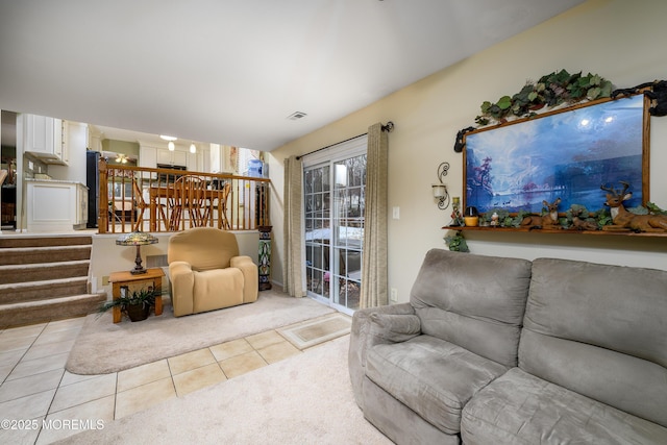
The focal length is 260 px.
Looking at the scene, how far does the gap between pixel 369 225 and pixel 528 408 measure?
1.95 metres

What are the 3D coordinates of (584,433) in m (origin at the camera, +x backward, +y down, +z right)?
(-0.97, 0.77, 0.92)

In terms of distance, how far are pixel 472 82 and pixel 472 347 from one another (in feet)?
6.52

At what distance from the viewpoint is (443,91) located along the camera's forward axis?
2338mm

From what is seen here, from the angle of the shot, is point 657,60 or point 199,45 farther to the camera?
point 199,45

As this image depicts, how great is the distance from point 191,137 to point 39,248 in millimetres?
2641

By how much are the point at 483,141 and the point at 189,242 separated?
3792 mm

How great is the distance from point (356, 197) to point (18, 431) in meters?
3.16

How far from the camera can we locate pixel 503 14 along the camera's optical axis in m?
1.70

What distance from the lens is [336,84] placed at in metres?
2.60

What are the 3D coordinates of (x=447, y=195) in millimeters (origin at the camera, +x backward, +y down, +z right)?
(-2293, -235, 989)

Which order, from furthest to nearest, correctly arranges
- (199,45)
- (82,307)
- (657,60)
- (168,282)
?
1. (168,282)
2. (82,307)
3. (199,45)
4. (657,60)

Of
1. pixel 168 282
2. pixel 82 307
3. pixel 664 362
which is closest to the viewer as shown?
pixel 664 362

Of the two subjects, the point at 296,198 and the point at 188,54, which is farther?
the point at 296,198

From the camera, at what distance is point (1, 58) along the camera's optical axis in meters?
2.20

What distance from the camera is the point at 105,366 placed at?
86.7 inches

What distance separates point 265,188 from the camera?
207 inches

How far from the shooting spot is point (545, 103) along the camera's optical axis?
5.75ft

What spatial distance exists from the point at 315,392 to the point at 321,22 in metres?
2.57

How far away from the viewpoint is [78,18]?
69.2 inches

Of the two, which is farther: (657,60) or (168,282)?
(168,282)

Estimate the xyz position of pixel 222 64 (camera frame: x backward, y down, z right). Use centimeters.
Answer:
(-226, -135, -95)

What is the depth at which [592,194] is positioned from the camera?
1.56 metres
